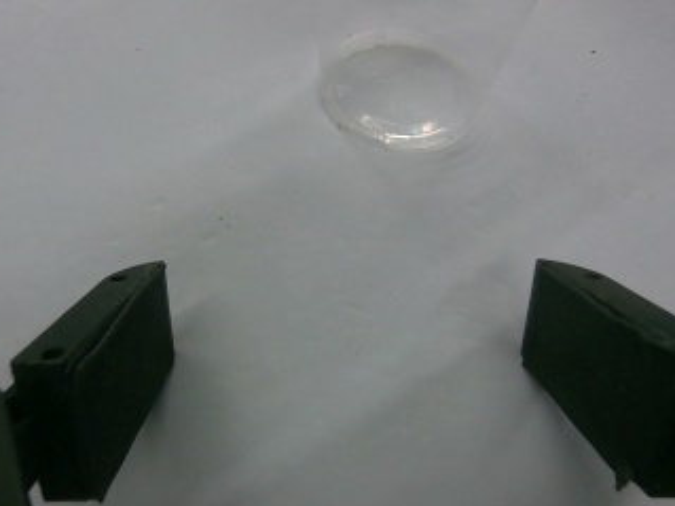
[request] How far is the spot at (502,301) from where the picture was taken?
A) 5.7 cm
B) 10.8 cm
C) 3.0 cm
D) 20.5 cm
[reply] B)
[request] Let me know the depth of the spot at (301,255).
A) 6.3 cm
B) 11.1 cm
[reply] B)
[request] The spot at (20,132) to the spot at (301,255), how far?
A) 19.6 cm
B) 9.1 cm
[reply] B)
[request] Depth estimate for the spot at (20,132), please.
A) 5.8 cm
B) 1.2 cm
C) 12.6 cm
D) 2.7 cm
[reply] C)
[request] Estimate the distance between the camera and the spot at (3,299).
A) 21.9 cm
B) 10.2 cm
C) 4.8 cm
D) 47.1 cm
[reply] B)
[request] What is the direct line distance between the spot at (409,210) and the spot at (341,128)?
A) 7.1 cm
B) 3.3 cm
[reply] B)
